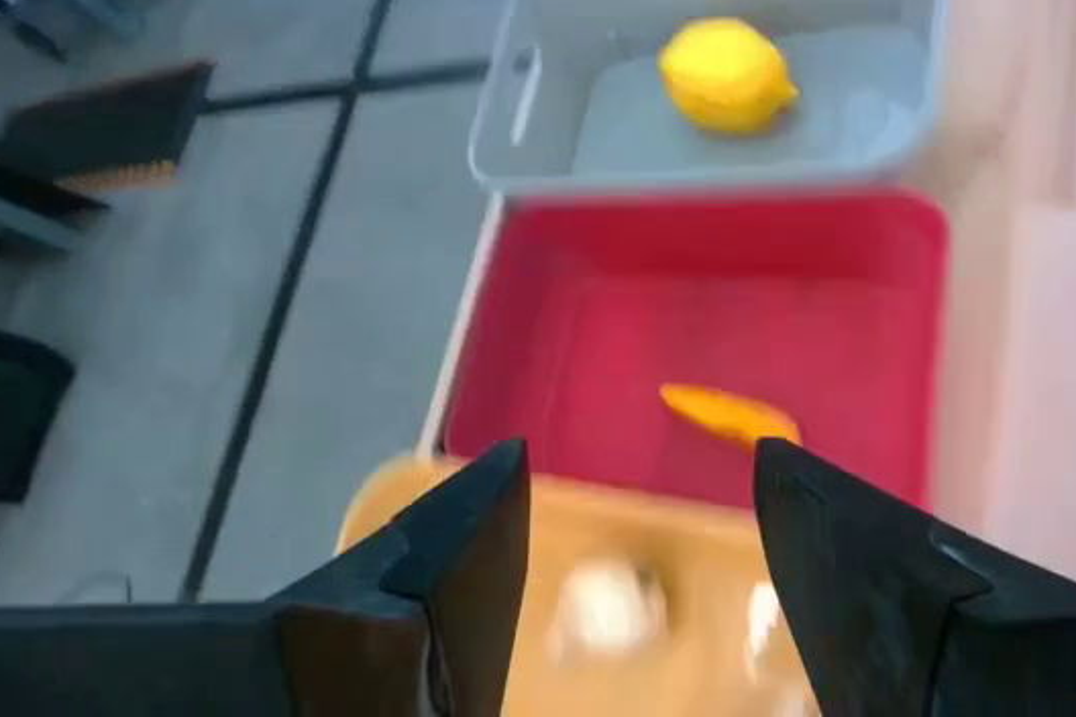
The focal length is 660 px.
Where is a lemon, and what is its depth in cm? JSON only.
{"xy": [730, 88], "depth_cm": 30.6}
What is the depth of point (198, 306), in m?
1.896
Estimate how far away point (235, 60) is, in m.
2.254
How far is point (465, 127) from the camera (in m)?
1.625
